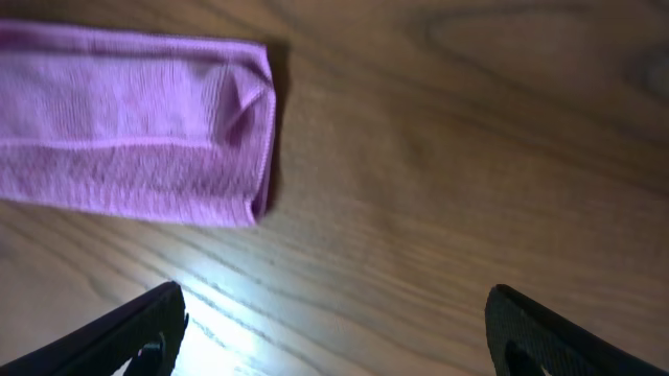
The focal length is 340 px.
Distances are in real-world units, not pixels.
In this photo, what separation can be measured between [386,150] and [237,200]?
0.099 meters

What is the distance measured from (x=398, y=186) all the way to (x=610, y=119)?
0.445 ft

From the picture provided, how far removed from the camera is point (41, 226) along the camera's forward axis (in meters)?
0.246

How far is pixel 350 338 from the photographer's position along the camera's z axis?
0.735 feet

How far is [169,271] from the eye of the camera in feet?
0.776

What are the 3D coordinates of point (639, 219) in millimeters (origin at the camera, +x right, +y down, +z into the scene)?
(188, 21, 205)

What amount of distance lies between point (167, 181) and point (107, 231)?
0.063 m

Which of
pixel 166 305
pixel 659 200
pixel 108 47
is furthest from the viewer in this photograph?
pixel 108 47

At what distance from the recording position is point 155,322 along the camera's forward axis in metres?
0.081

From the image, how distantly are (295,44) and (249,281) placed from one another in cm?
16.3

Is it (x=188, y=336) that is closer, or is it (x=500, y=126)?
(x=500, y=126)

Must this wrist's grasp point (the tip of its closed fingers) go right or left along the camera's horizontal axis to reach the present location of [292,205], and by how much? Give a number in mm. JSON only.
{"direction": "left", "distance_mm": 26}

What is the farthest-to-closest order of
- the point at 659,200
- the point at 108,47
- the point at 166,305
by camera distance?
1. the point at 108,47
2. the point at 659,200
3. the point at 166,305

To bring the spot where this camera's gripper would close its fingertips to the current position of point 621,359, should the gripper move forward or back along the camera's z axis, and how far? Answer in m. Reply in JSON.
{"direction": "back", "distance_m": 0.037}

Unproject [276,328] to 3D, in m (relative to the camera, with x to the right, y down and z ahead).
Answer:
(-0.037, 0.096, 0.229)

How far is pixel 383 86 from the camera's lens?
220mm

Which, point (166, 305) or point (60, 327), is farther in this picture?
point (60, 327)

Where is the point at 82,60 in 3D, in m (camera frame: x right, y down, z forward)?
(-0.171, -0.087, 0.230)

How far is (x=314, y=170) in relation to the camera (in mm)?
226

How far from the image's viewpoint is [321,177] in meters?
0.225

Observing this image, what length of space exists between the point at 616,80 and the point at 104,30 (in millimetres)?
342

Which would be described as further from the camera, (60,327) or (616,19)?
(60,327)

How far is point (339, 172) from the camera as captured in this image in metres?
0.224

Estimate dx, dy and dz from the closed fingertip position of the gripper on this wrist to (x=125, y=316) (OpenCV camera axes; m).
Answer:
(-0.043, -0.007, -0.024)

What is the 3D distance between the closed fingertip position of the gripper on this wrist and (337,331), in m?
0.144

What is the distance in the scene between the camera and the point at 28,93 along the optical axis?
238mm

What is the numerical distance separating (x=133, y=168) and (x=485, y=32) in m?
0.252
